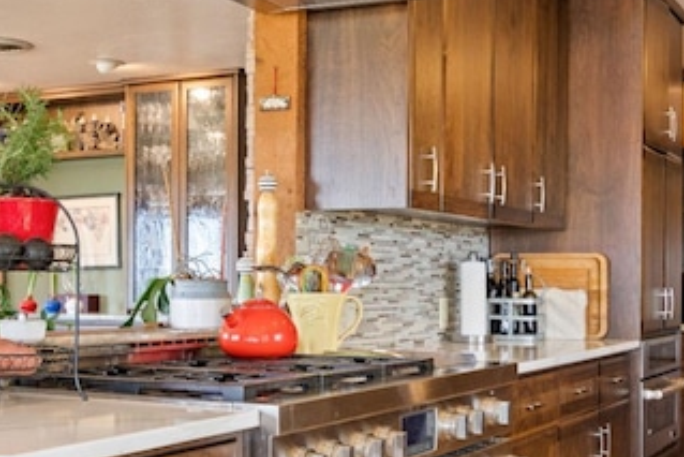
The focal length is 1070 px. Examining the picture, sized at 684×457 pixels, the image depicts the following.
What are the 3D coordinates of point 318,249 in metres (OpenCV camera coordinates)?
(-0.07, 0.07, 3.35)

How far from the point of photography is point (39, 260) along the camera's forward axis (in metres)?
1.93

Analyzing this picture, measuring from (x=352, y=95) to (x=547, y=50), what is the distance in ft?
4.34

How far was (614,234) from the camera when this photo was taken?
4.39 metres

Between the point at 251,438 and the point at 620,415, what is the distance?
8.46ft

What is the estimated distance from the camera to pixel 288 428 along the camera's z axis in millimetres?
1866

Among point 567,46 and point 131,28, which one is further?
point 131,28

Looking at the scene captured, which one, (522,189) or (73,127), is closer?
(522,189)

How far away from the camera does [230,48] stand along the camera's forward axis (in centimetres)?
598

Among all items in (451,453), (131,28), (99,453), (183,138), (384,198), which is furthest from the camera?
(183,138)

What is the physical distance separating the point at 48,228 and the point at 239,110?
181 inches

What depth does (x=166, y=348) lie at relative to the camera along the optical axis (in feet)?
8.79

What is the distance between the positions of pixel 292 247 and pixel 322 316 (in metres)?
0.45

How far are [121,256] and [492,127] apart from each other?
13.3 feet

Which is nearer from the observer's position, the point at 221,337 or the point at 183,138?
the point at 221,337

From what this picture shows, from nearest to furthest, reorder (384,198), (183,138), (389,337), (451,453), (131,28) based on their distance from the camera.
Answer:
(451,453) < (384,198) < (389,337) < (131,28) < (183,138)

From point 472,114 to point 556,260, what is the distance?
3.68 feet

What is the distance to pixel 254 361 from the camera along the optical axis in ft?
8.30

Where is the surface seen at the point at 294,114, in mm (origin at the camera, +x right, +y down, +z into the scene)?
(-141, -341, 3268)

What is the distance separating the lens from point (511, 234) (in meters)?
4.62

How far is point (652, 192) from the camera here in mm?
4540

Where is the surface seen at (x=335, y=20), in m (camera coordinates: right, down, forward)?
(-0.02, -0.62, 3.27)

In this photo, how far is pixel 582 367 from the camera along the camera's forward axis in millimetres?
3609
